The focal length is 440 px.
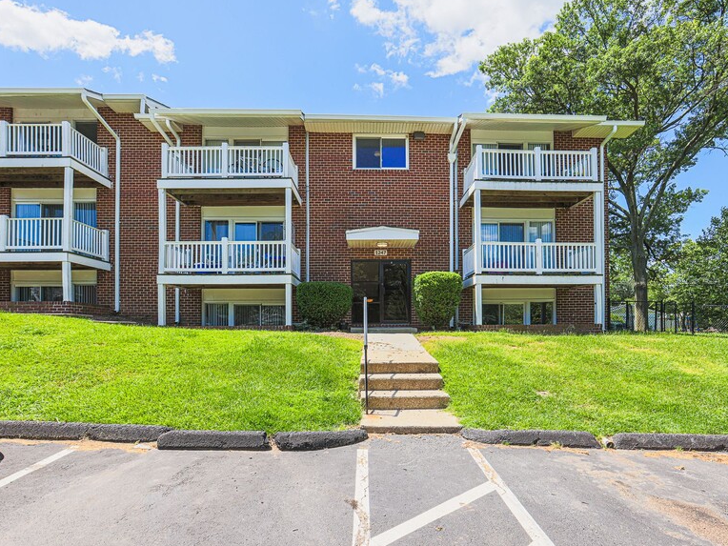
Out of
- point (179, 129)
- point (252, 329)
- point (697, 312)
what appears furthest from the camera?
point (697, 312)

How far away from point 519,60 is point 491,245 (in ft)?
39.2

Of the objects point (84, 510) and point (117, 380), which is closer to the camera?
point (84, 510)

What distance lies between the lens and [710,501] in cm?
371

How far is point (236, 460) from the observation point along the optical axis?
176 inches

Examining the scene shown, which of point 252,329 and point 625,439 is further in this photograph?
point 252,329

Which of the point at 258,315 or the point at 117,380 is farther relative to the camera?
the point at 258,315

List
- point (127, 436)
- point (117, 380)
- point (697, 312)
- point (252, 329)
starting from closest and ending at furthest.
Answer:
point (127, 436) < point (117, 380) < point (252, 329) < point (697, 312)

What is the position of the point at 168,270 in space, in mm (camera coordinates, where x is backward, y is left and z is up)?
(-12360, 5445, 82)

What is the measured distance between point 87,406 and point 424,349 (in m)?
5.40

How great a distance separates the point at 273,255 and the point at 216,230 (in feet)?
9.13

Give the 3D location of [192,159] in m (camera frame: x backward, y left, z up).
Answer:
(-12.80, 4.93, 3.28)

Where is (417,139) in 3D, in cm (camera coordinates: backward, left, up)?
(-1422, -174, 430)

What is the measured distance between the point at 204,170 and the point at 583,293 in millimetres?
12369

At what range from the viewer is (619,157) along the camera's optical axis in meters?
18.8

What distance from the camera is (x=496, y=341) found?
31.0 feet

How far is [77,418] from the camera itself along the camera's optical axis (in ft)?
17.1

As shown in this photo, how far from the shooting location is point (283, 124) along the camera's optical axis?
45.7 feet

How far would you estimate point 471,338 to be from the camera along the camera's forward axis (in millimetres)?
9740

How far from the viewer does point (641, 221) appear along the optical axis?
61.9 feet

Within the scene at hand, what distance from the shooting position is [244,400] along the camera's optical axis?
5.70 metres

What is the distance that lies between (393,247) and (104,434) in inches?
395

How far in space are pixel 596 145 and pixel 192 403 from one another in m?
14.6
